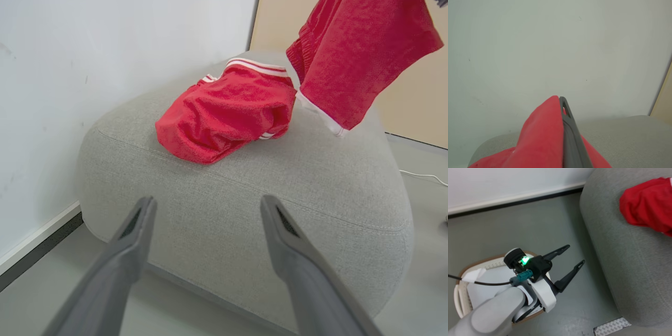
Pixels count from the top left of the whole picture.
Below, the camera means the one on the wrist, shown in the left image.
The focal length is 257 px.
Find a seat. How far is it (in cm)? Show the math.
Position in the image: (243, 220)
Endpoints: (82, 142), (413, 244)
Span in pixels = √((413 - 82)² + (244 - 142)²) = 346 px
Actual span ≈ 52.3 cm
Distance from the camera = focal length × actual span / span in pixels = 257 × 52.3 / 346 = 38.8 cm
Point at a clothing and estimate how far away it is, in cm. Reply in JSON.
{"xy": [227, 115], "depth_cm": 34.3}
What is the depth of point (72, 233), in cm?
64.6
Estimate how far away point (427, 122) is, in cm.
136.8
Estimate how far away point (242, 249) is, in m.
0.367
